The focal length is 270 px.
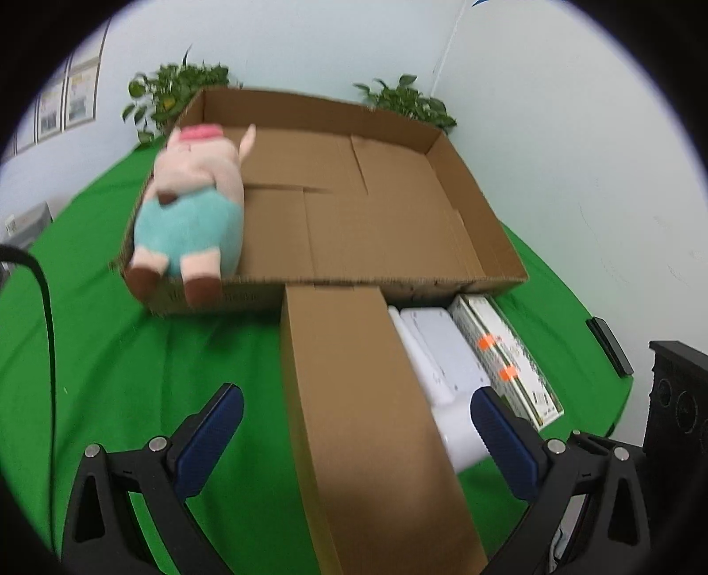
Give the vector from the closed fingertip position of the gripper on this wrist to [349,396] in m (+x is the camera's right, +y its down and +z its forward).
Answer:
(-0.003, 0.018, 0.022)

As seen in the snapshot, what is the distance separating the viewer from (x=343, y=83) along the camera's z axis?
90.4cm

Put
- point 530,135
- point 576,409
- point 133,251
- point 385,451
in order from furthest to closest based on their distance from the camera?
point 530,135
point 576,409
point 133,251
point 385,451

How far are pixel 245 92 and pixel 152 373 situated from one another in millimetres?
412

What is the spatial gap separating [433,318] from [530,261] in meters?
0.49

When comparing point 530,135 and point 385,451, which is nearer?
point 385,451

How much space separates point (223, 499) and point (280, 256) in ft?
0.73

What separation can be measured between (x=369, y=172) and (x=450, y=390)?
0.35 m

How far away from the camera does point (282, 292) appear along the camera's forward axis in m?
0.22

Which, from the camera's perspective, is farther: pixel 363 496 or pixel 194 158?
pixel 194 158

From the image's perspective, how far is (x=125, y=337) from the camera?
0.582ft

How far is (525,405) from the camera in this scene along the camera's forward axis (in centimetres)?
20.8

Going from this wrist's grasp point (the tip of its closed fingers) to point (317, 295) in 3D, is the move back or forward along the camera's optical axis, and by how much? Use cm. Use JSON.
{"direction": "forward", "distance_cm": 6.9}

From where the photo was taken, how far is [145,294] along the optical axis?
0.473ft

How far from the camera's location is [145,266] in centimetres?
13.9

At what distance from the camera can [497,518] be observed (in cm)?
15.6

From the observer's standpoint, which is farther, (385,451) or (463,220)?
(463,220)

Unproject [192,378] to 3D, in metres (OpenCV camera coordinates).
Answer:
(-0.127, 0.056, 0.180)

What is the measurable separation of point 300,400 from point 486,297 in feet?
0.90

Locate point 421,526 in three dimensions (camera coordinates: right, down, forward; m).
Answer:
(0.035, 0.115, 0.106)

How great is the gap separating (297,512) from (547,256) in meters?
0.83

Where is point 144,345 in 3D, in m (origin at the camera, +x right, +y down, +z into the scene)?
(-0.181, 0.033, 0.182)

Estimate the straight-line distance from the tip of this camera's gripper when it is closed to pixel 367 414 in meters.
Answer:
0.03

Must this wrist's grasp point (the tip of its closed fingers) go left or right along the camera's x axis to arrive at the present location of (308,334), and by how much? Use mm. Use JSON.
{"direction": "left", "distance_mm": 30}

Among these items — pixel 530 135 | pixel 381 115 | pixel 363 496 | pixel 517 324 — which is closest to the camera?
pixel 363 496

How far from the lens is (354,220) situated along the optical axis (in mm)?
340

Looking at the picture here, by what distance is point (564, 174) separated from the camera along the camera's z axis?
53.0 cm
